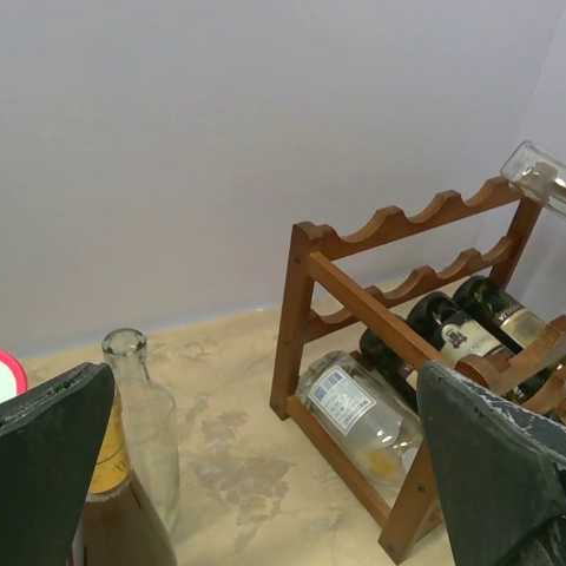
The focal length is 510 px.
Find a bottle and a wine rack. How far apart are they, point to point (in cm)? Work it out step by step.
Bottle: at (346, 395), depth ≈ 56.3 cm
Wine rack: at (408, 519), depth ≈ 46.4 cm
Gap in the image plane ≈ 10.5 cm
Depth gap = 56.3 - 46.4 = 9.9 cm
Total distance = sqrt(gap in the image plane^2 + depth gap^2) = sqrt(10.5^2 + 9.9^2) = 14.4 cm
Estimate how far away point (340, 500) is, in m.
0.551
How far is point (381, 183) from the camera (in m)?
0.760
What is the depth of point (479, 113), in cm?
76.7
